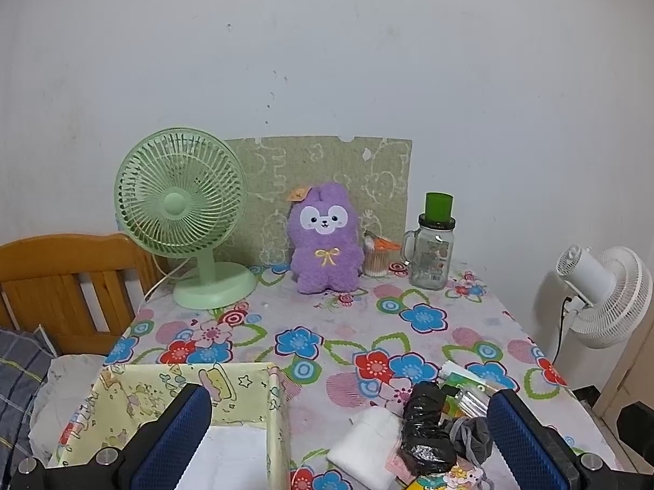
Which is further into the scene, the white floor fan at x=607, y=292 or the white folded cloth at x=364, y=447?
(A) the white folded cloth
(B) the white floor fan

(B) the white floor fan

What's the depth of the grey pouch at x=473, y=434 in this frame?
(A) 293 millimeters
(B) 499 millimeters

(A) 293 millimeters

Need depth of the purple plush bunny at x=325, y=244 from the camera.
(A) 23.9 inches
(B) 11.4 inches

(A) 23.9 inches

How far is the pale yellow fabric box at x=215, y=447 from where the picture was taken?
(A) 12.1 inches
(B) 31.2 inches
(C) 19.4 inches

(A) 12.1 inches

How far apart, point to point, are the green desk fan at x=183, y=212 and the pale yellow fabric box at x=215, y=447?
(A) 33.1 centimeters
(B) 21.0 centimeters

(A) 33.1 centimeters

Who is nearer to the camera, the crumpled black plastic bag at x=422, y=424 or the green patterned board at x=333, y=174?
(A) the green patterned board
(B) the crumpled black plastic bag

(B) the crumpled black plastic bag

